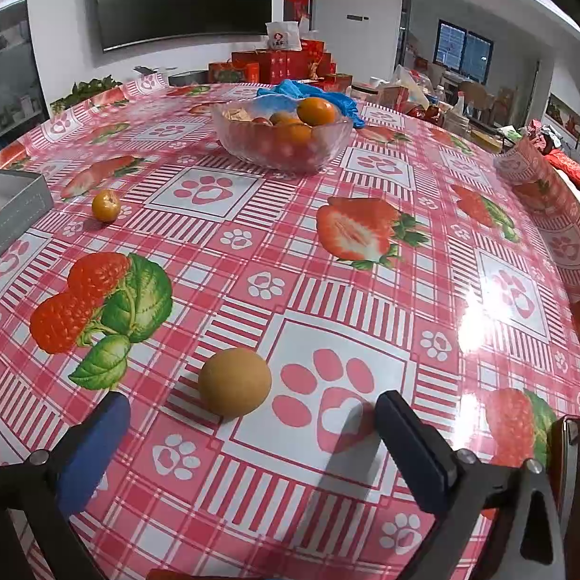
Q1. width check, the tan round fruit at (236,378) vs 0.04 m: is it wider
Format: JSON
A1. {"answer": false}

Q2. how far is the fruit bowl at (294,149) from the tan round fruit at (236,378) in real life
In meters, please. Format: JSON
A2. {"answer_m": 0.183}

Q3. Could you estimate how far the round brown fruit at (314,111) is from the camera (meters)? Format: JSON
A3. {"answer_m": 0.218}

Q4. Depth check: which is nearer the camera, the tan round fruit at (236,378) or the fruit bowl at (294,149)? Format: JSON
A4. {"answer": "tan round fruit"}

